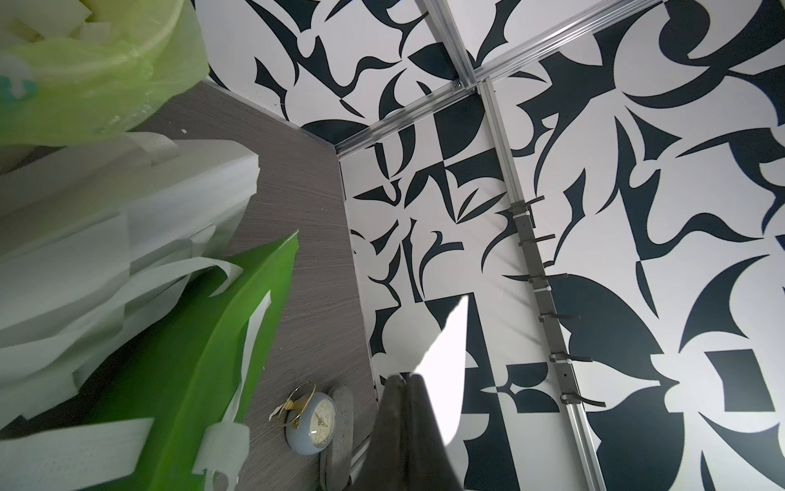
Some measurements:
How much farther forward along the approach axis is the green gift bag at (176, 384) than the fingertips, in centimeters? approx. 5.9 cm
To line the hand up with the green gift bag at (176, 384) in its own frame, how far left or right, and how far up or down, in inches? left: 5.9 in, then down: 3.0 in
